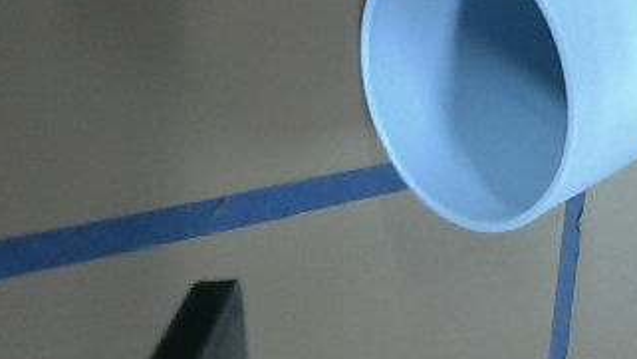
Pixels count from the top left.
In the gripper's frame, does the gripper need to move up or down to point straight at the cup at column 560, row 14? up
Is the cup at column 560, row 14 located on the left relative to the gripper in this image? no
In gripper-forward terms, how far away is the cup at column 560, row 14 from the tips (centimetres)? 6.6 centimetres
